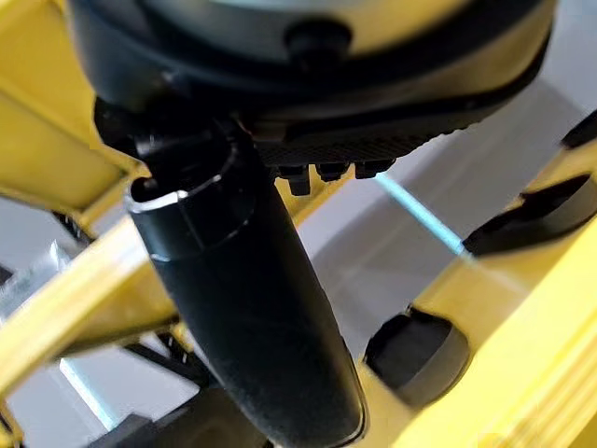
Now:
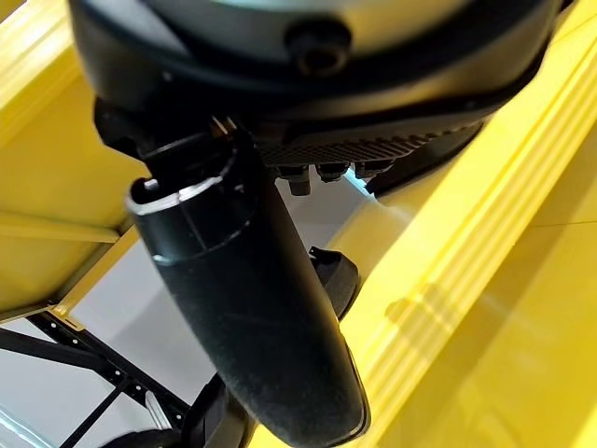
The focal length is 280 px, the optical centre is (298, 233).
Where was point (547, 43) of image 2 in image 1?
on the gripper
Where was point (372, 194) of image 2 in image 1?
[469, 256]
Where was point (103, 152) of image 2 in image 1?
hidden
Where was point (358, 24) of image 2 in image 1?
on the gripper
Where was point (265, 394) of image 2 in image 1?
on the gripper
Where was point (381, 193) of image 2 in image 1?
[482, 257]
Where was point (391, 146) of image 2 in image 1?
on the gripper
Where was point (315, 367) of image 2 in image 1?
on the gripper
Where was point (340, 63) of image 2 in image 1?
on the gripper
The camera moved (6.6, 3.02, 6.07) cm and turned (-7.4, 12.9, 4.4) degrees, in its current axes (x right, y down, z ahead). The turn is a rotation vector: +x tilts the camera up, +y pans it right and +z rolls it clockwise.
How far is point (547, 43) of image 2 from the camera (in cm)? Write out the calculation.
Match in image 1: it moves with the camera, so can't triangulate
Estimated depth ≈ 4.9 cm
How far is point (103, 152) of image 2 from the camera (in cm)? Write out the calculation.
Match in image 1: hidden, so can't triangulate
Estimated depth ≈ 33.0 cm
